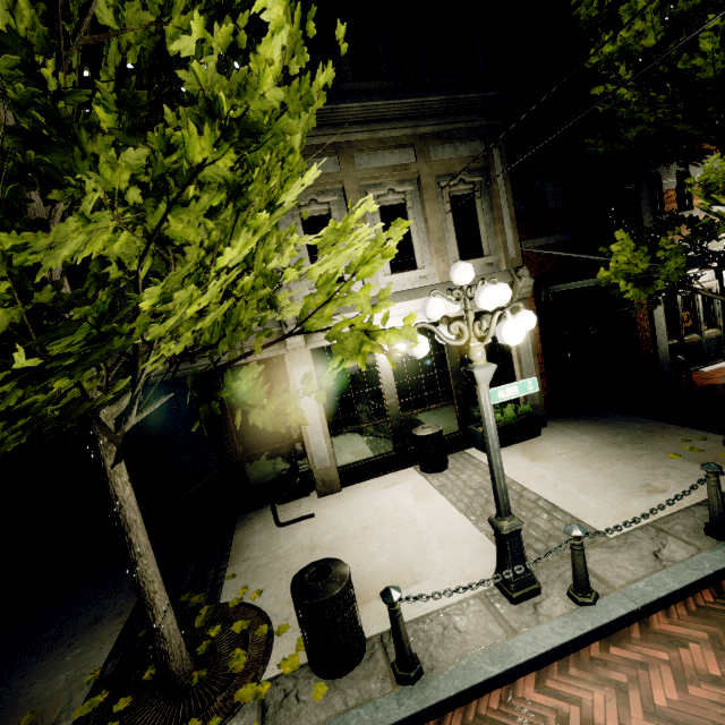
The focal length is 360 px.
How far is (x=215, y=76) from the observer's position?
1927mm

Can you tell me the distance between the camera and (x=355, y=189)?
7.09 m

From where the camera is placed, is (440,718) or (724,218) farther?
(724,218)

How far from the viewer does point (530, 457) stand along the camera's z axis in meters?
7.19

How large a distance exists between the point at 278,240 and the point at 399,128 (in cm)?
501

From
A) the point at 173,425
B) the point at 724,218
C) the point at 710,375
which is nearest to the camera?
the point at 724,218

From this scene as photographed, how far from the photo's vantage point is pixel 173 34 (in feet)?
8.80

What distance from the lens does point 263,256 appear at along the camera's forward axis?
7.67 feet

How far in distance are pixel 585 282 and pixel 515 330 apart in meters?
5.82

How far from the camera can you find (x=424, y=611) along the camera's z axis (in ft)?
13.4

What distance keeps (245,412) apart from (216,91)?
6241mm

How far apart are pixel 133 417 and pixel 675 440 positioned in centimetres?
856

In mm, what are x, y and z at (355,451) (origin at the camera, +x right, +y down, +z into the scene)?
(-155, 1876, 7648)

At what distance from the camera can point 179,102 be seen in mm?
2521

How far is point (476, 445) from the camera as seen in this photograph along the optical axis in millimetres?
7941

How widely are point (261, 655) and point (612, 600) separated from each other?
374cm

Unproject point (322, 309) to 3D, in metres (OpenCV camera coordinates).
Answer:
(-0.31, -0.40, 2.77)

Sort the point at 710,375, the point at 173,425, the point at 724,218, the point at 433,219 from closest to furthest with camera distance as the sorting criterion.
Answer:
the point at 724,218
the point at 173,425
the point at 433,219
the point at 710,375

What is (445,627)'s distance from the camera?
383 centimetres

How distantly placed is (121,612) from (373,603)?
3701 millimetres

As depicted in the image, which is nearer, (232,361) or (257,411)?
(257,411)

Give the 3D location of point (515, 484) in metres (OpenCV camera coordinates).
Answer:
(2.67, 2.12, 6.32)

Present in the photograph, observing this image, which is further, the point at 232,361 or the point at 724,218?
the point at 724,218
